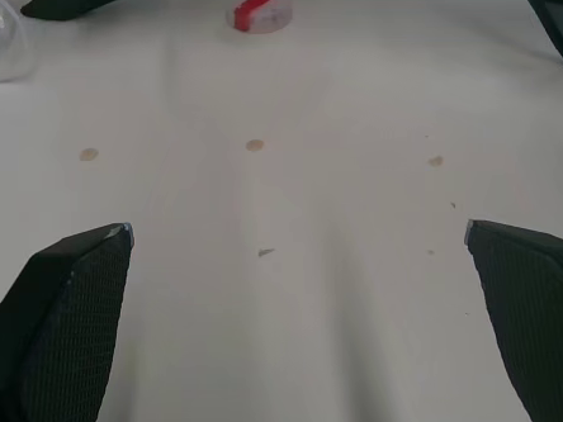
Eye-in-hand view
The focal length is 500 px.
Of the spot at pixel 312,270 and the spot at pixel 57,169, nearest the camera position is the spot at pixel 312,270.
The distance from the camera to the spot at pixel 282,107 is 27.5 cm.
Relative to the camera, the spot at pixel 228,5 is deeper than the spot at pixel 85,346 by 25.9 cm.
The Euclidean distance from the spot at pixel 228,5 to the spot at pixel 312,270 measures 21.3 cm.
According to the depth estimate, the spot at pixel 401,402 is 17.5 cm from the camera.
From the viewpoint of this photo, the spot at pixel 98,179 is 24.3 cm away.
